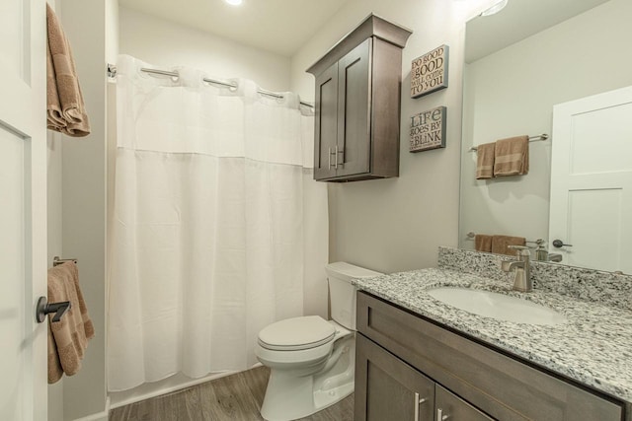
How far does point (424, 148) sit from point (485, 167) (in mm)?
302

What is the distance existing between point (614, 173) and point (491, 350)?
73cm

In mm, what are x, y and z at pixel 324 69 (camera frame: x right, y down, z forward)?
(55, -921, 1785)

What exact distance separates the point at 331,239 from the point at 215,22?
6.32ft

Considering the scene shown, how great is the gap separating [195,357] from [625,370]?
74.6 inches

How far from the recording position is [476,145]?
124cm

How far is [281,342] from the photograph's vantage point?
4.78 feet

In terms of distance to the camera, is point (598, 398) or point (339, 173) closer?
point (598, 398)

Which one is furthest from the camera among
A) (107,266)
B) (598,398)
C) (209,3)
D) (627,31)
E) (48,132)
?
(209,3)

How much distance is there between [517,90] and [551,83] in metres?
0.12

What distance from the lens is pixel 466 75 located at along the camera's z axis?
126cm

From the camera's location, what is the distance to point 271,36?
231 cm

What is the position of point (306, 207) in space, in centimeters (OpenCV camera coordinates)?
(-7, -2, 213)

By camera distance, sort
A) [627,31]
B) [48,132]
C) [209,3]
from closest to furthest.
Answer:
[627,31], [48,132], [209,3]

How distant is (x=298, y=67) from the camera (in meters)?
2.52

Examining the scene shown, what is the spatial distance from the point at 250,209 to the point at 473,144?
137cm

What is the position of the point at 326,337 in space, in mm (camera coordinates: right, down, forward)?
(58, 715, 1536)

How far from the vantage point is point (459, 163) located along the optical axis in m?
1.30

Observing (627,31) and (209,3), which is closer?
(627,31)

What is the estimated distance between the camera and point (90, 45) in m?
1.34

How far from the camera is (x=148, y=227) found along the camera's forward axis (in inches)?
63.5

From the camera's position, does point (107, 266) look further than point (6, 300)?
Yes

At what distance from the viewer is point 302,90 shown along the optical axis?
2434 millimetres
